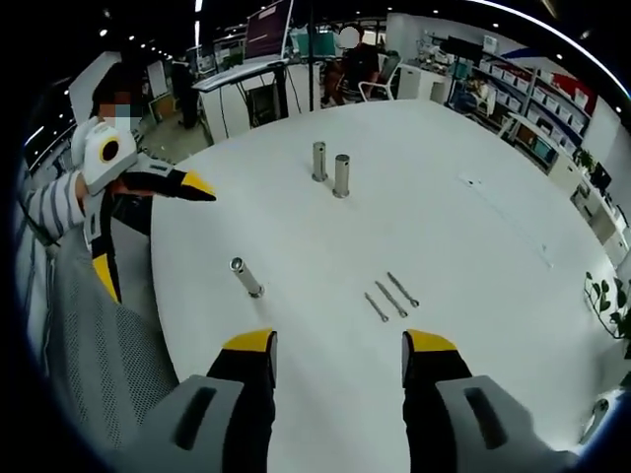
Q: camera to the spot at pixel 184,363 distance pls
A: 16.1 centimeters
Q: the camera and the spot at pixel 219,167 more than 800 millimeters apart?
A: no
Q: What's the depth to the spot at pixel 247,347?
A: 8.3 centimeters
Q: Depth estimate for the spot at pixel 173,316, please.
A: 19.3 centimeters
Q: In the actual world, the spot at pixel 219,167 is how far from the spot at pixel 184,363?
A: 36.8 centimeters
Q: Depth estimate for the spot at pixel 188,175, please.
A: 19.4 centimeters
